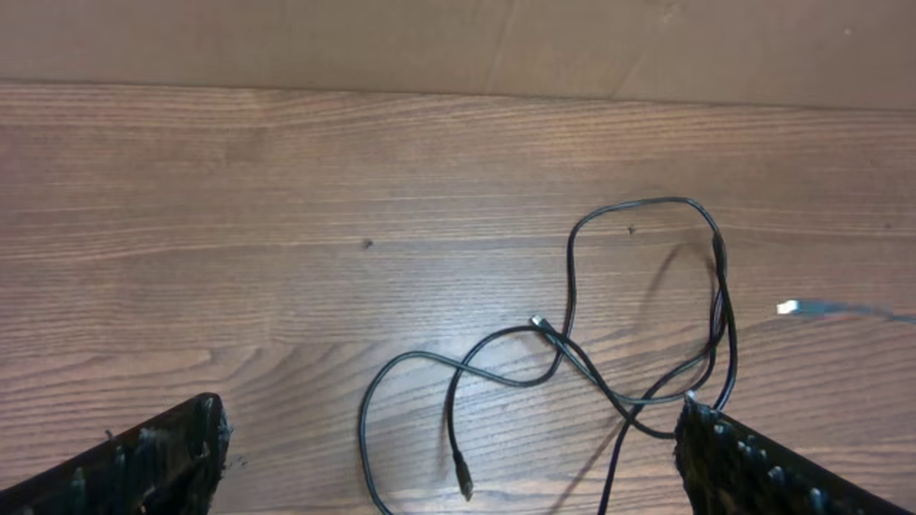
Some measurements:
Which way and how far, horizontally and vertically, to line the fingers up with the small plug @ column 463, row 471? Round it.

Right 0 centimeters; down 25 centimeters.

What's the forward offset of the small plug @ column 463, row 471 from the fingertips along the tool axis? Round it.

19 centimeters.

